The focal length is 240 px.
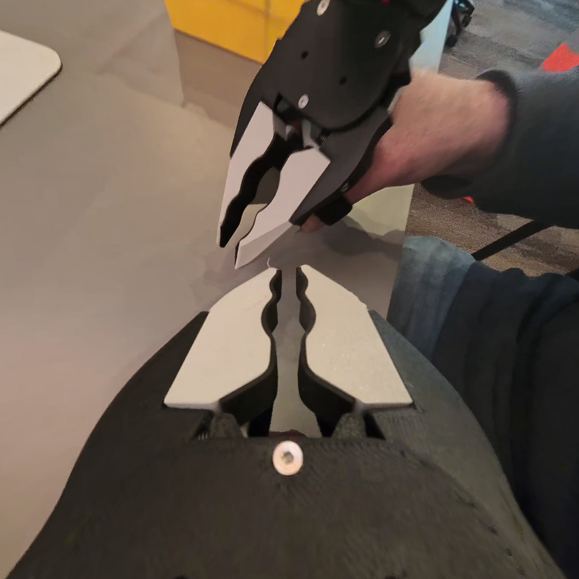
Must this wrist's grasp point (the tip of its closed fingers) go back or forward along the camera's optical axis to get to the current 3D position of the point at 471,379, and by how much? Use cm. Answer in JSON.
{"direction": "forward", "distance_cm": 5.5}

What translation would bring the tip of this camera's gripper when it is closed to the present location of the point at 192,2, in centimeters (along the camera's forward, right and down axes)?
(13.8, -11.2, -32.1)

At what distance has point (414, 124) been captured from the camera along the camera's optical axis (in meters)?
0.14

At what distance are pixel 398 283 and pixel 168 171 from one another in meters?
0.27

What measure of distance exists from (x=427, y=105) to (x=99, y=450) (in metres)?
0.20

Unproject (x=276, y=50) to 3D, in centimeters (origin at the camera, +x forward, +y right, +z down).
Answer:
(13.9, -0.8, -13.6)

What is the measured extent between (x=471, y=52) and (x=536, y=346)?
2.65 m

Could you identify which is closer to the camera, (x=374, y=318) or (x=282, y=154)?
(x=374, y=318)

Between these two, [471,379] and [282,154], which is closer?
[282,154]

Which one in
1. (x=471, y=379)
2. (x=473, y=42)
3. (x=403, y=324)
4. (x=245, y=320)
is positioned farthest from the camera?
(x=473, y=42)

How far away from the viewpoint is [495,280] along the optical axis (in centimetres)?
26.1

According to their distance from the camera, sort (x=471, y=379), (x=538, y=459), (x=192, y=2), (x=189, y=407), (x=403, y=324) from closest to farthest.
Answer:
(x=189, y=407), (x=538, y=459), (x=471, y=379), (x=403, y=324), (x=192, y=2)

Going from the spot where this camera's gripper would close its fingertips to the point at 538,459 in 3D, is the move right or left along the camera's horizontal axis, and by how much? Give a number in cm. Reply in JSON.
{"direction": "right", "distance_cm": 15.8}

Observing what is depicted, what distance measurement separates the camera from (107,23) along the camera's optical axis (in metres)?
0.30

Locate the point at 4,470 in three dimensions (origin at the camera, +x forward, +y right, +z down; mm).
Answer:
(152, -178, 113)

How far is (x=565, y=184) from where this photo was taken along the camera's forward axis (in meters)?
0.16

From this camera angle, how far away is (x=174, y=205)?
9.08 inches

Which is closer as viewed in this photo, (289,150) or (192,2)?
(289,150)

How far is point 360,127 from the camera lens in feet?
0.40

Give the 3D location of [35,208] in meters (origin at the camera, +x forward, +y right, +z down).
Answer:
(0.212, -0.221, -0.071)

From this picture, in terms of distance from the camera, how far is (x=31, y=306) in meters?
0.18

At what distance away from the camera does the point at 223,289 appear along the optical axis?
0.21 m

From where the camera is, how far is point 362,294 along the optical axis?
0.23 meters

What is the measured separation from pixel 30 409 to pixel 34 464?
3.4 cm

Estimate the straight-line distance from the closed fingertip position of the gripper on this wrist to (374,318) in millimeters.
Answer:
65

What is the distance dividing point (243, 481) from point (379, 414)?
35mm

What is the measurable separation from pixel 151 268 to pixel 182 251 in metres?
0.03
